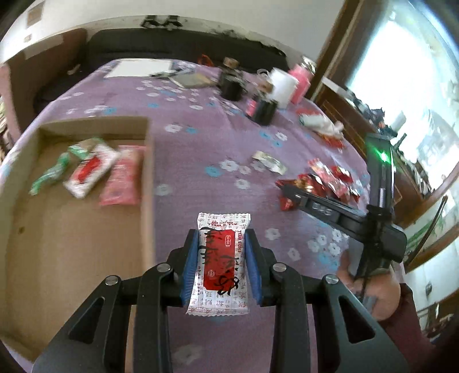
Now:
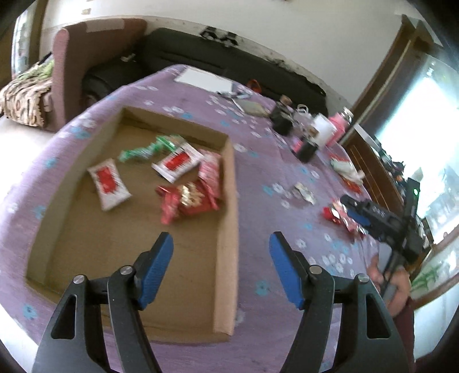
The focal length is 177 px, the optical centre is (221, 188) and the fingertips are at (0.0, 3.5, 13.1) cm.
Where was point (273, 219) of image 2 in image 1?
[222, 209]
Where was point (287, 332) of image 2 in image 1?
[260, 358]
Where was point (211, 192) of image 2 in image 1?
[118, 197]
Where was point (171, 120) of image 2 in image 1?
[83, 123]
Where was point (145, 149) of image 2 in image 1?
[55, 167]
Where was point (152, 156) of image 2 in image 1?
[63, 172]
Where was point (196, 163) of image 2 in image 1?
[110, 164]
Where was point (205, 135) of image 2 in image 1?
[122, 127]
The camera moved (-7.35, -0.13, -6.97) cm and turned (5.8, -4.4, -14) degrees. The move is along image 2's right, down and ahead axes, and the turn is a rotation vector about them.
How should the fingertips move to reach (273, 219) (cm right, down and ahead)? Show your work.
Match in image 1: (222, 209)
Lens distortion: small
With the camera's turn undone = (222, 209) rotated by (-5.8, 4.4, 14) degrees = (228, 229)
Parallax in x = 228 - 273 = -45 px
Pixels from centre = 228 - 221 = 7 px
Depth = (focal length × move right - pixels from centre × move ahead) / parallax = (177 × (-7.35) - 7 × (-6.97)) / (-45) = (-1300.95 - (-48.79)) / (-45) = -1252.16 / (-45) = 27.8 cm
Right of the camera ≈ 8.6 cm
Down from the camera ≈ 5.2 cm
From the fingertips = (right, down, depth) - fingertips = (8.6, 5.2, 27.8) - (0.0, 3.5, 13.1) = (8.6, 1.7, 14.7) cm
Between the fingers? no
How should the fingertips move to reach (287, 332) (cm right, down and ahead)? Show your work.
Match in image 1: (260, 358)
Lens distortion: too large to triangulate
Estimated depth ≈ 16.1 cm
Right of the camera ≈ 8.7 cm
Down from the camera ≈ 18.7 cm
From the fingertips = (right, down, depth) - fingertips = (8.7, 18.7, 16.1) - (0.0, 3.5, 13.1) = (8.7, 15.2, 3.0) cm
Between the fingers? no
